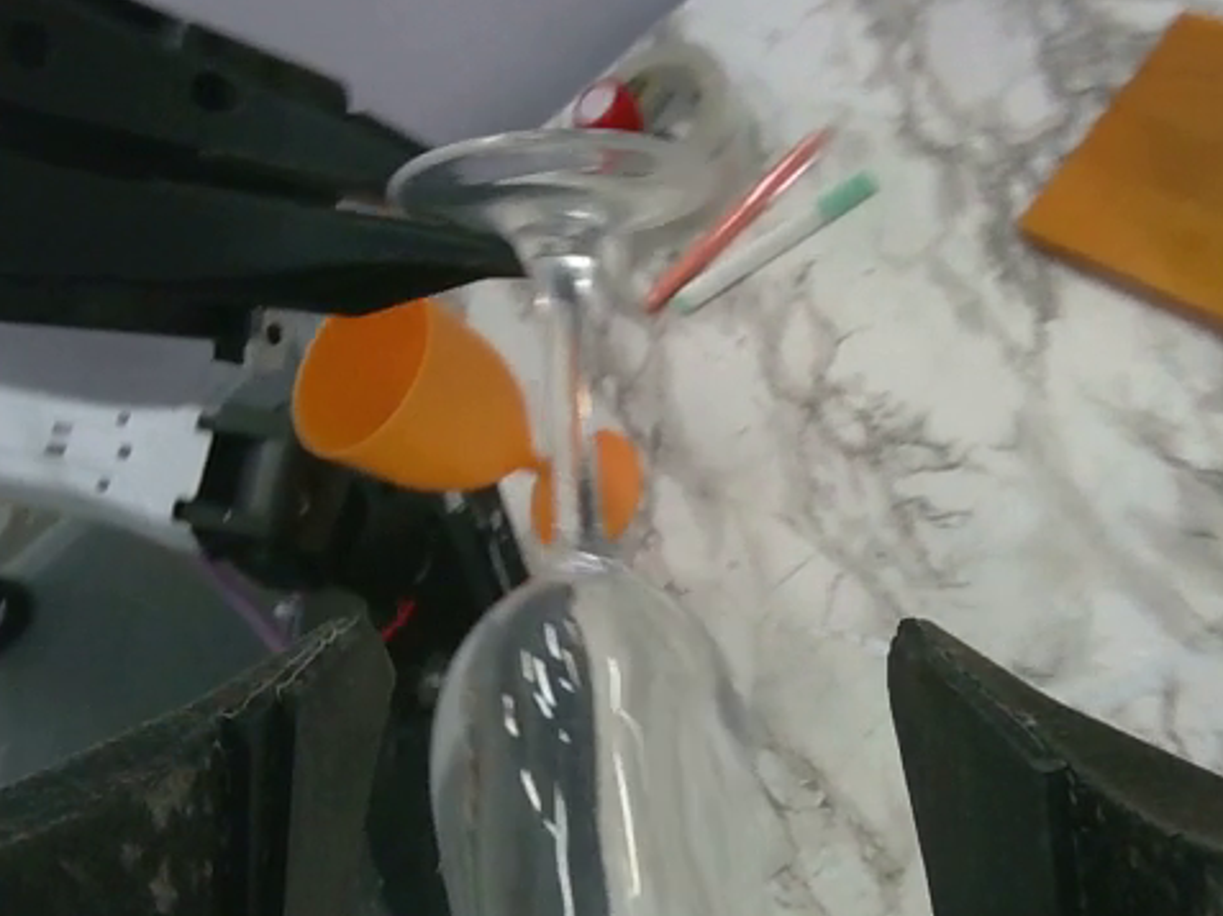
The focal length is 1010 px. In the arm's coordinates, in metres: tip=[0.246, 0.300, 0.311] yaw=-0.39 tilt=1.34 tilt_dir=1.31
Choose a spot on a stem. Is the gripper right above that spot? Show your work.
Stem: pixel (565, 270)
Going straight down, the gripper lands at: (1044, 842)
Gap right in the picture ≈ -0.031 m
Gap up in the picture ≈ 0.096 m
Picture right, in the arm's axes = (cos(yaw), sin(yaw)) = (cos(-0.39), sin(-0.39)) = (0.925, -0.380)
Picture up, in the arm's axes = (-sin(yaw), cos(yaw)) = (0.380, 0.925)
Move = gap right × picture right + gap up × picture up = -0.031 × (0.925, -0.380) + 0.096 × (0.380, 0.925) = (0.008, 0.101) m
New position = tip + move = (0.246, 0.300) + (0.008, 0.101) = (0.254, 0.401) m
Distance to move = √(0.008² + 0.101²) = 0.101 m
Lined up (within 0.02 m)? 0.101 ≥ 0.02, so no
